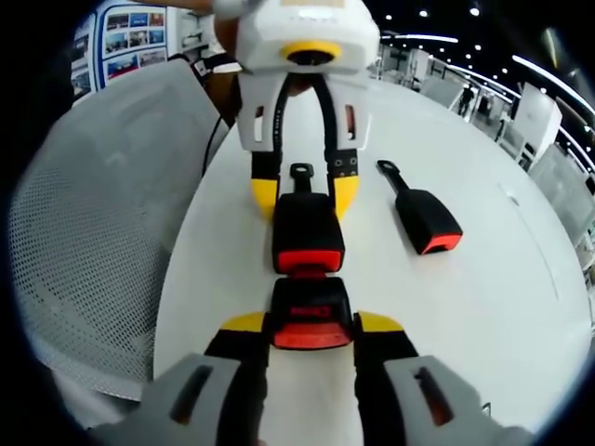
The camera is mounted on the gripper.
I want to know how far point column 377, row 212 is from the camera. Measure in m. Answer in a sentence. I'd say 0.195 m.
What's the length of the vector from point column 241, row 275 to point column 377, row 212, in m? Answer in a sentence. It's about 0.145 m.
From where this photo was taken, how far away is point column 201, row 193, in m? Answer in a sentence. It's about 0.208 m away.
Could you estimate how far point column 241, row 275 is from the camera, in m? Tell me briefly. Maybe 0.146 m.
Is point column 424, row 125 or is point column 295, row 390 the farther one from the camera? Tell me briefly. Point column 424, row 125, I'd say.
Give me the depth of point column 251, row 197. Measure in m. Answer in a sentence. It's roughly 0.204 m from the lens.
